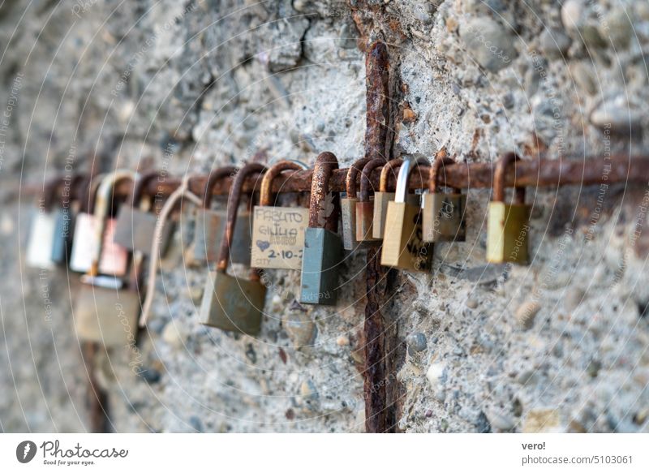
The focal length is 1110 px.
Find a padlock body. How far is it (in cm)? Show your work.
Location: (320, 267)
Edge pixels: (318, 303), (322, 228)
Span in pixels = sqrt((322 - 318)^2 + (303 - 228)^2) = 75 px
Physical span ≈ 4.7 cm
Depth = focal length * physical span / span in pixels = 1110 * 4.7 / 75 = 69.6 cm
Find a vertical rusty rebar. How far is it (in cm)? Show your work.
Location: (373, 251)
Edge pixels: (376, 40), (376, 430)
Span in pixels = 430 - 40 = 390 px
Physical span ≈ 26.1 cm
Depth = focal length * physical span / span in pixels = 1110 * 26.1 / 390 = 74.3 cm
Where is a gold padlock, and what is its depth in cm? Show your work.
Location: (228, 288)
Edge pixels: (231, 330), (241, 168)
Span in pixels = sqrt((241 - 231)^2 + (330 - 168)^2) = 162 px
Physical span ≈ 11.1 cm
Depth = focal length * physical span / span in pixels = 1110 * 11.1 / 162 = 76.1 cm
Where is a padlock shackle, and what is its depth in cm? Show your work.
Location: (234, 211)
Edge pixels: (217, 270), (248, 163)
Span in pixels = sqrt((248 - 217)^2 + (270 - 163)^2) = 111 px
Physical span ≈ 7.7 cm
Depth = focal length * physical span / span in pixels = 1110 * 7.7 / 111 = 77.0 cm
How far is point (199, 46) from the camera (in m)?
0.85
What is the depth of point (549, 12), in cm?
64.2
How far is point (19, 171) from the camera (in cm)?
98.0
